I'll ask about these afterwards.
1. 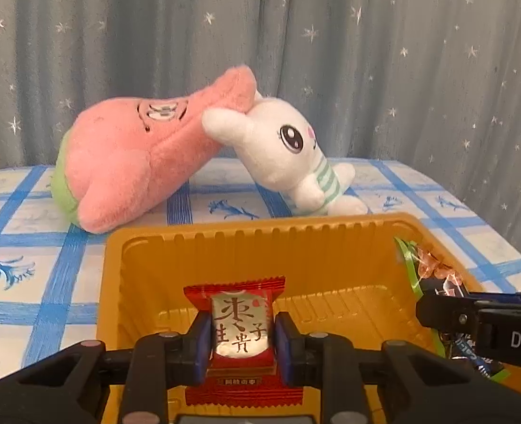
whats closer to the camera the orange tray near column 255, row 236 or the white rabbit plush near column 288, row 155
the orange tray
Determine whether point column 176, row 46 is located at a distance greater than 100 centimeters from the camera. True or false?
false
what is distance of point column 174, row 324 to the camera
25.3 centimeters
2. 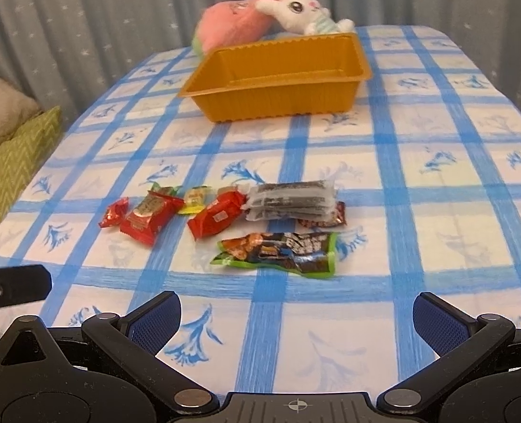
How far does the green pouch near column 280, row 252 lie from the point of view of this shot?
30.2 centimeters
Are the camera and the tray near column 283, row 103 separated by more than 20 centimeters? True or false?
true
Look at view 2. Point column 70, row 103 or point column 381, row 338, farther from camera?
point column 70, row 103
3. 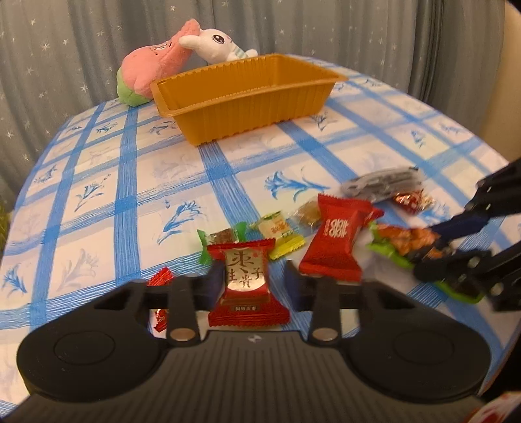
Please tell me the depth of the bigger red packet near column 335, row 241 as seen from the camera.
16.4 centimeters
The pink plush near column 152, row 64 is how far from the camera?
40.8 centimeters
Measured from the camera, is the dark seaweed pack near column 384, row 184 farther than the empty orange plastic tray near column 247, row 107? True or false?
false
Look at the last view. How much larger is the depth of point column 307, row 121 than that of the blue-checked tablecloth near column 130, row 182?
6.9 centimeters
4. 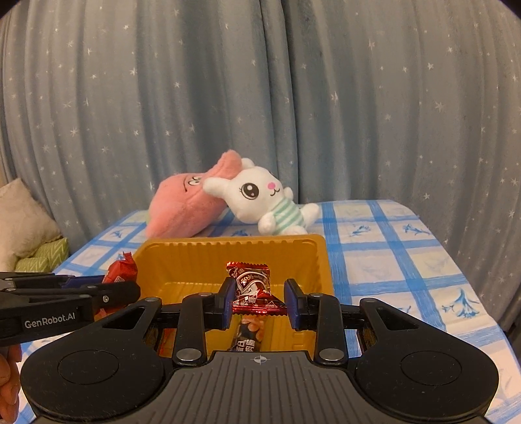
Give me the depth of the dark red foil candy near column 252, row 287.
13.5 centimeters
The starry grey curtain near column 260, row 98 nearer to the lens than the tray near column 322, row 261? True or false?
false
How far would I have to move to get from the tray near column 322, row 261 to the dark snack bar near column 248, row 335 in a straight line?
11.2 centimeters
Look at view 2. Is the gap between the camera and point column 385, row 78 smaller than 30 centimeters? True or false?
false
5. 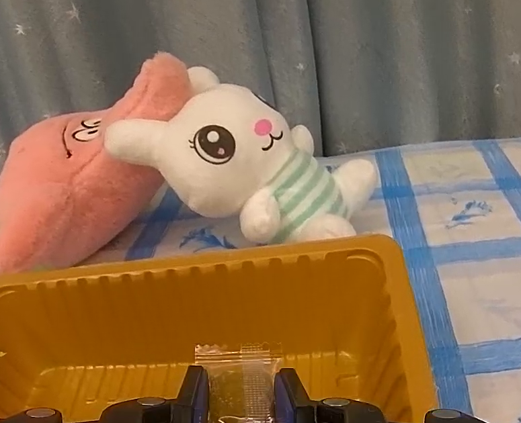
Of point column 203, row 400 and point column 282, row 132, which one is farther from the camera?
point column 282, row 132
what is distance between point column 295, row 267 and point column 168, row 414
18.0 centimeters
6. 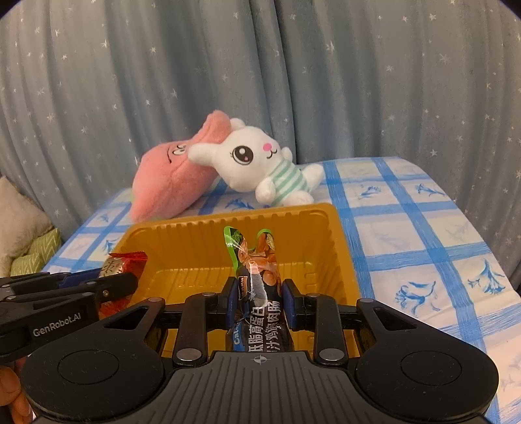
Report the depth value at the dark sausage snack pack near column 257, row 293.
12.7 centimeters
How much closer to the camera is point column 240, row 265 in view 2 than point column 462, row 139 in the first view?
37.6 centimeters
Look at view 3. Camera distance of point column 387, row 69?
92.4 centimeters
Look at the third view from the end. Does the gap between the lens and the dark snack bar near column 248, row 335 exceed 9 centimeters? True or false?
true
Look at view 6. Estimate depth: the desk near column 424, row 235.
27.8 centimeters
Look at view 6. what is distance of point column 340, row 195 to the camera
39.6 centimeters
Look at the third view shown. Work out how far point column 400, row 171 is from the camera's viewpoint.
20.1 centimeters
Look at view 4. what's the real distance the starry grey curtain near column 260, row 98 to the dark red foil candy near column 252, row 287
49.5 centimeters
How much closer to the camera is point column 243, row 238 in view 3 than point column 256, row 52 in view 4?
26.8 centimeters
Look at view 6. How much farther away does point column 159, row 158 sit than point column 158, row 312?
29.8 centimeters
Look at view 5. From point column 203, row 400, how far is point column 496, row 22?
57.7 centimeters
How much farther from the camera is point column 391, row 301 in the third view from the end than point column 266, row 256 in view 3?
9.9 centimeters
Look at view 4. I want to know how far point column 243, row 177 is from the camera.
39.2 centimeters
